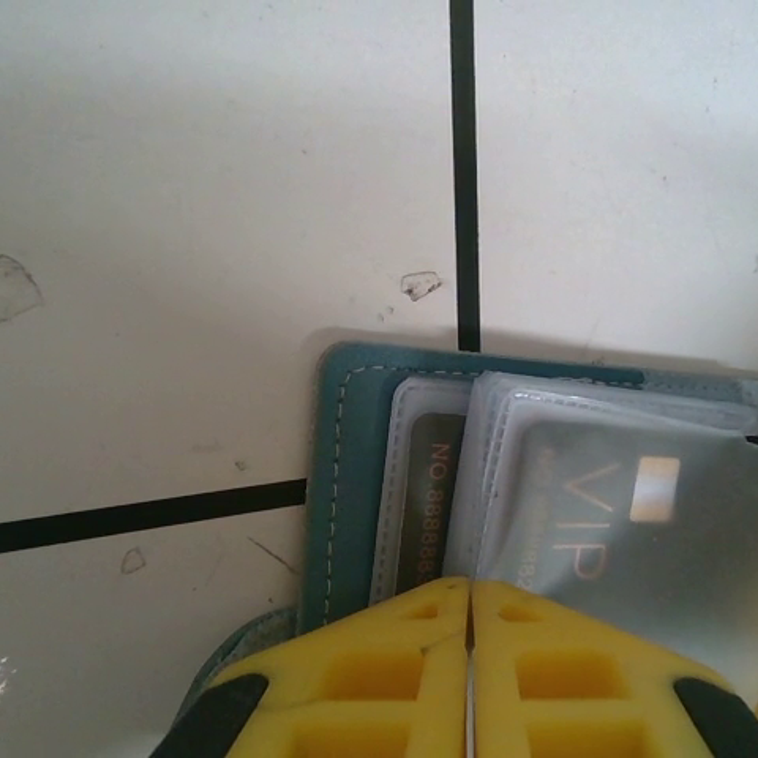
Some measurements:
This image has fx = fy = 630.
If the grey card at (638, 521) slid sideways at a constant speed, which way, left or right, would get it out of the photo later?
A) right B) left
B)
Is the grey card at (638, 521)'s pixel x-coordinate greater than half the image width?
A) yes B) no
A)
